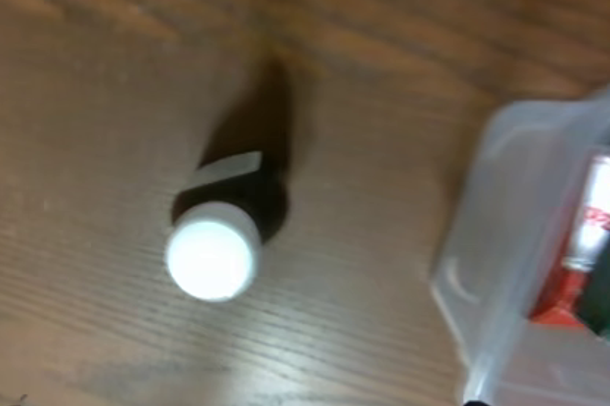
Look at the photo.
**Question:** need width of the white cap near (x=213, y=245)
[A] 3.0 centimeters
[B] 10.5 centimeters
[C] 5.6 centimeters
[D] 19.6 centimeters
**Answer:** A

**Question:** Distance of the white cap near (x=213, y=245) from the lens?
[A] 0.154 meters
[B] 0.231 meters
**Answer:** A

